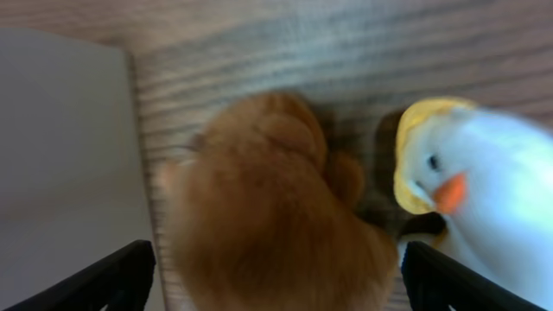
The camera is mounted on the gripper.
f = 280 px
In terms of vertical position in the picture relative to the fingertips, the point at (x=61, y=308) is further down.
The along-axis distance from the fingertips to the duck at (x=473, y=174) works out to 0.013 meters.
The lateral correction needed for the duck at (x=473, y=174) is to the right.
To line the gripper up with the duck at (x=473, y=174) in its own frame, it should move 0.069 meters to the right and 0.025 meters up.
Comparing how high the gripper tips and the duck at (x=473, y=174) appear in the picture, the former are lower.
